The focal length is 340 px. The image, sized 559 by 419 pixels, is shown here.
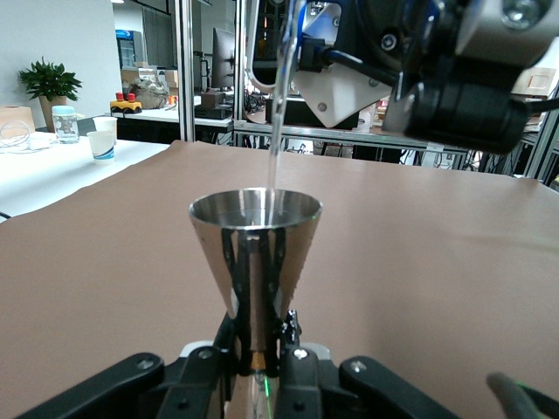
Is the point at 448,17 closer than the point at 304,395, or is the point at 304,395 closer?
the point at 304,395

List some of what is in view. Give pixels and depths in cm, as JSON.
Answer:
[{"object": "jigger", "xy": [255, 252], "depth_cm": 10.5}]

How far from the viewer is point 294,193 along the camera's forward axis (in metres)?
0.14

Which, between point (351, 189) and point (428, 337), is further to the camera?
point (351, 189)

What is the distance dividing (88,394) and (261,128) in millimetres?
1687

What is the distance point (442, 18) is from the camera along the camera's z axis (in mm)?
143

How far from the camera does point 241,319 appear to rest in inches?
4.88

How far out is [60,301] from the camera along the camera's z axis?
15.77 inches

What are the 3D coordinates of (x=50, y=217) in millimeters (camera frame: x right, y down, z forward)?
(-416, 8, 602)

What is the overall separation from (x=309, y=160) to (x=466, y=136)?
0.97 metres

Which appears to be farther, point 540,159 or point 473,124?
point 540,159

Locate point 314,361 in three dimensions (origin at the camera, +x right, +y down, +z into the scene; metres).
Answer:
(0.011, 0.051, 0.115)

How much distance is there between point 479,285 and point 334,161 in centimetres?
69.7

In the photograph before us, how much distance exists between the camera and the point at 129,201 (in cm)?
69.4

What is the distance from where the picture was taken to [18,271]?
448 millimetres

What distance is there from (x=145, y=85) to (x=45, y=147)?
3.467 feet

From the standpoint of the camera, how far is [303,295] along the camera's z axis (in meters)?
0.44

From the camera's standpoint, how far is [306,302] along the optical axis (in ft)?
1.42
